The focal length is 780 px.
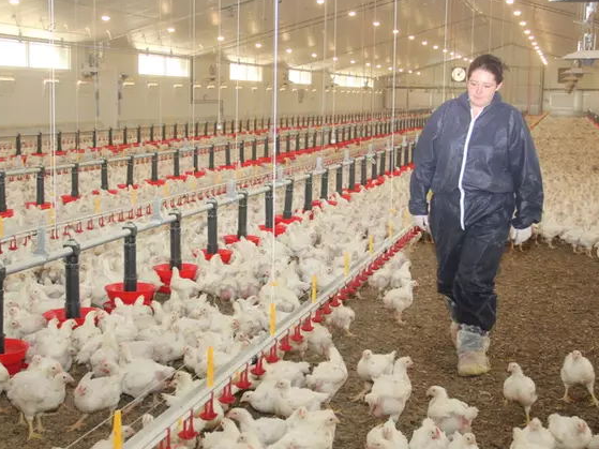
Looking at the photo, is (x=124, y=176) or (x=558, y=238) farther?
(x=124, y=176)

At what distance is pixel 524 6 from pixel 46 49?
53.8 ft

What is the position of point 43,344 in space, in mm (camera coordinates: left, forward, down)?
(1608, 4952, 753)

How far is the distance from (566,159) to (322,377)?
729 inches

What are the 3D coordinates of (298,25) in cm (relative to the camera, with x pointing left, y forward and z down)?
(4, 2601, -664)

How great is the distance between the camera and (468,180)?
472 cm

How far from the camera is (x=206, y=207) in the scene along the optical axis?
790 cm

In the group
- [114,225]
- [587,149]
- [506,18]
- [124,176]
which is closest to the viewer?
[114,225]

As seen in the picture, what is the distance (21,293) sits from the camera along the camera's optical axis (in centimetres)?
617

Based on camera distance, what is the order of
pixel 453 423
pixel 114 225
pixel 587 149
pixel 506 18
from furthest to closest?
pixel 506 18
pixel 587 149
pixel 114 225
pixel 453 423

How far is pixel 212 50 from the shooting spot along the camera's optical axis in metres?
26.4

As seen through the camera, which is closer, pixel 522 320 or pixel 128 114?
pixel 522 320

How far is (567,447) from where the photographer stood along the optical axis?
3.83 metres

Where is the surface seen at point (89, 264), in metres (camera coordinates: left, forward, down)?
(1.95, 7.29, 0.37)

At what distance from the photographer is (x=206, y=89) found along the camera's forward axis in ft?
91.6

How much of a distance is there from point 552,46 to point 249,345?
137 ft

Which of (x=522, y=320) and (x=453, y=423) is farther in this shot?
(x=522, y=320)

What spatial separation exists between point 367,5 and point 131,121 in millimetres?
8379

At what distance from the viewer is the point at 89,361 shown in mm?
4936

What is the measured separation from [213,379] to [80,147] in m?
15.4

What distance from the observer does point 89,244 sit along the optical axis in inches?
243

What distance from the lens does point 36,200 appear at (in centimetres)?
1128

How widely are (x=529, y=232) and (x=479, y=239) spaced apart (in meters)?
0.35
